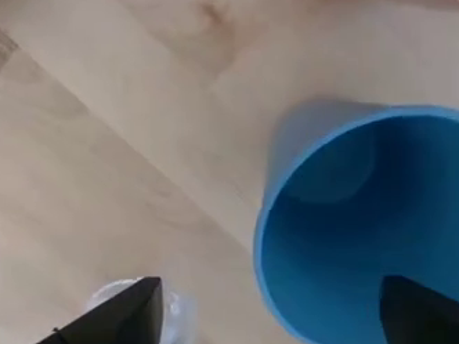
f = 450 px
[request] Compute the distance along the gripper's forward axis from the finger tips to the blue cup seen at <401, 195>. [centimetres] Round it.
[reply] roughly 10 cm
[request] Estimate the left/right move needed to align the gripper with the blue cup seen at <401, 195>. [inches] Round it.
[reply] right by 3 in
